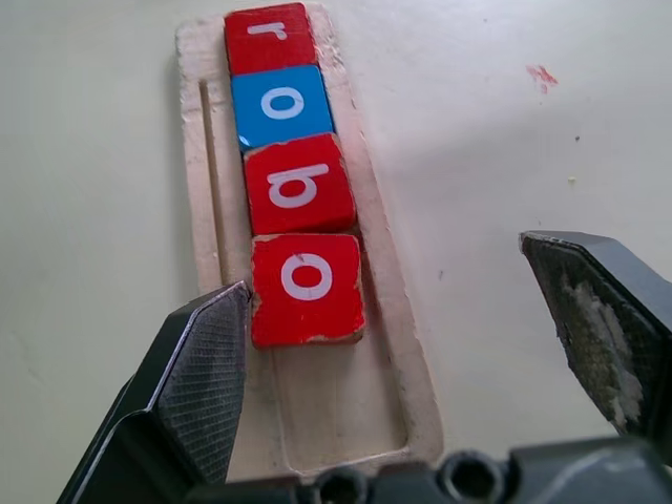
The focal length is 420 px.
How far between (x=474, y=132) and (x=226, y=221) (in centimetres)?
10.1

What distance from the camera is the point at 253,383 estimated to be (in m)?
0.115

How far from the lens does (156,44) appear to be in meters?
0.158

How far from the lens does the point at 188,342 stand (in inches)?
2.85

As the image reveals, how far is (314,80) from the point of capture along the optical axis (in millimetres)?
144

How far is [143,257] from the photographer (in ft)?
0.422

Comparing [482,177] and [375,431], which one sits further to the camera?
[482,177]

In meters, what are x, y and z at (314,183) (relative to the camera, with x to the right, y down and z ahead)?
(-0.005, -0.022, 0.129)

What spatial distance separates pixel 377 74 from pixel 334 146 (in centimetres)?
5.3

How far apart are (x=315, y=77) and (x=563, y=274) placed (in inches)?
4.13

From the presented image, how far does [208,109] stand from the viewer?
145 millimetres

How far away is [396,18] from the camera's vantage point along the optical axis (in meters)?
0.177

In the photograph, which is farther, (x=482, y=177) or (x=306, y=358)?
(x=482, y=177)

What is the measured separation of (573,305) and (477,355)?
54 mm

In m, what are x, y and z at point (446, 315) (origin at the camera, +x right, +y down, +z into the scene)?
(0.038, 0.020, 0.134)

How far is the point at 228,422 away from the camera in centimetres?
8.2

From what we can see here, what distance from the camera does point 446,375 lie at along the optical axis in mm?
127

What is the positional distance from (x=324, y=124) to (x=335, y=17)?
0.066 metres

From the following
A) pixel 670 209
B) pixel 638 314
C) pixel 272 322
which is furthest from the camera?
pixel 670 209

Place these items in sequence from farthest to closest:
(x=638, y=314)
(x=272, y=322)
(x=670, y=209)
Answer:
(x=670, y=209) > (x=272, y=322) > (x=638, y=314)

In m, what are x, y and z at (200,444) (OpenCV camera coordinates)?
(-0.022, 0.032, 0.069)

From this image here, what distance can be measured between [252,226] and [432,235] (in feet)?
0.201

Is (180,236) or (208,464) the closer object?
(208,464)
